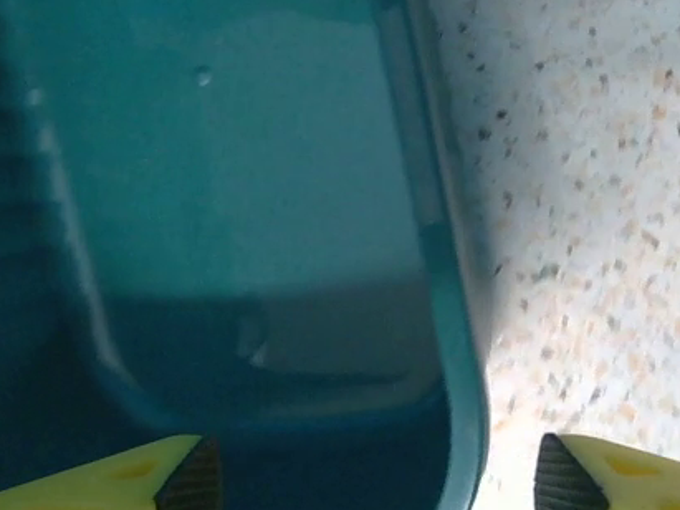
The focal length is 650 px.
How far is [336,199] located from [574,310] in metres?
0.07

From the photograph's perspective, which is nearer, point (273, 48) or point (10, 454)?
point (273, 48)

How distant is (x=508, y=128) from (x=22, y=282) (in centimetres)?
15.9

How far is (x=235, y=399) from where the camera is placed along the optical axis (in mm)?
209

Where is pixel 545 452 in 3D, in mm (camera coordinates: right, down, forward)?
(28, 27, 89)

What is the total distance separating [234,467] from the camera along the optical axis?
0.652 ft

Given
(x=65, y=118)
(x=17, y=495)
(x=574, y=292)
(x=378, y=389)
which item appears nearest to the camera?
(x=17, y=495)

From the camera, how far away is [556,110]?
150 millimetres

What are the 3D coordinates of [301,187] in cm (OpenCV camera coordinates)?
(-1.0, -1.9, 18.1)

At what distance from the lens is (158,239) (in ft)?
0.68

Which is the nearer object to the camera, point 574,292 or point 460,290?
point 460,290

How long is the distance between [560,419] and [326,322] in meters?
0.07

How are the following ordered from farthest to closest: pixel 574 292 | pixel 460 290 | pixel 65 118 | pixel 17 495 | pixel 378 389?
pixel 65 118, pixel 378 389, pixel 574 292, pixel 460 290, pixel 17 495

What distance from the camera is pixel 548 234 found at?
6.19 inches

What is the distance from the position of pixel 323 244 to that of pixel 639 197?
0.08m

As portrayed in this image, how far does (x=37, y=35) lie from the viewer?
0.21 meters

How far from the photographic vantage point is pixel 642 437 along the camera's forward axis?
0.16 metres

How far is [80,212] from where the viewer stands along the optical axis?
21.9 centimetres

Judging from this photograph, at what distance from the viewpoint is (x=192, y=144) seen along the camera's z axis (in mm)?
194

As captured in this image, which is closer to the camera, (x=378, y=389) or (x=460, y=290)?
(x=460, y=290)

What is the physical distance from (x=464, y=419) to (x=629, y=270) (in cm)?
7.0

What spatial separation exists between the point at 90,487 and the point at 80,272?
16.3 cm

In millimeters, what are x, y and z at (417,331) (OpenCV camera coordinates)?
(21, 21, 175)
